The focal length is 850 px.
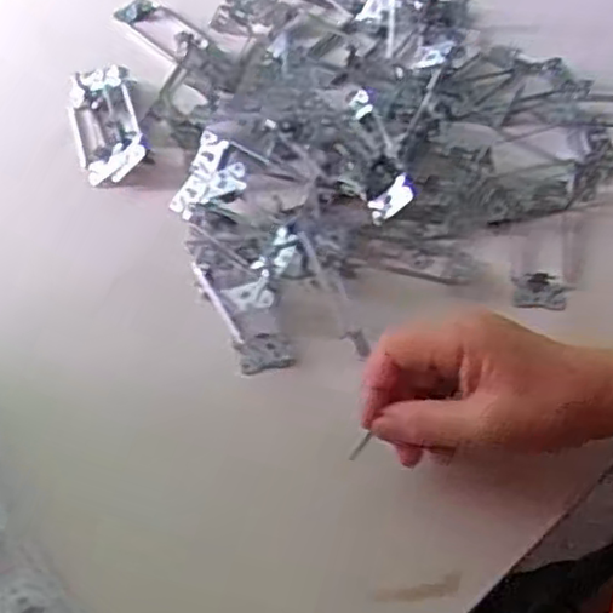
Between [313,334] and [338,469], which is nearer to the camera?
[313,334]

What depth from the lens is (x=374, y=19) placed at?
70.5 centimetres

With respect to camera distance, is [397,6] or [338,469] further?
[397,6]

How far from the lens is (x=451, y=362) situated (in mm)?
456

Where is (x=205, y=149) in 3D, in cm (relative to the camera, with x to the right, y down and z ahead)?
(-7.3, -11.2, 61.3)

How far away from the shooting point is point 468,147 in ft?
2.01

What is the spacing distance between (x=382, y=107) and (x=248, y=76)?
110mm

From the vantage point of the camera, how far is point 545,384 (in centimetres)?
44.3

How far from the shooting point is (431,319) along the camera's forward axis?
0.57m

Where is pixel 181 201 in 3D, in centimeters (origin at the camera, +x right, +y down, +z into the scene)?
(-8.7, -7.2, 59.0)

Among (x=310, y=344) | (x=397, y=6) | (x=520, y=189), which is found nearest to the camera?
(x=310, y=344)

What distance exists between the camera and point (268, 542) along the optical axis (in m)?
0.62

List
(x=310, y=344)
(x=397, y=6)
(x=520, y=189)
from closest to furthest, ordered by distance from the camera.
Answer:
(x=310, y=344) < (x=520, y=189) < (x=397, y=6)

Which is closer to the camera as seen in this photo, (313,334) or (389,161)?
(313,334)

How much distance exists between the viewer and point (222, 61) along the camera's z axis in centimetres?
68.0

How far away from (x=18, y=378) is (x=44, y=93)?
11.82 inches

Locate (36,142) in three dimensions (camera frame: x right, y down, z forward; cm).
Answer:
(-25.1, -15.3, 78.4)

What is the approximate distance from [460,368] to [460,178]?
193 millimetres

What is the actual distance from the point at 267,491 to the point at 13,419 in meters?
0.19

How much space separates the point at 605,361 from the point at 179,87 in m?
0.38

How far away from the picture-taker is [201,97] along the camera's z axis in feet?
2.13

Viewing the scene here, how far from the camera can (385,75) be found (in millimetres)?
668

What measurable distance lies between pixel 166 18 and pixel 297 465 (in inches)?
15.43
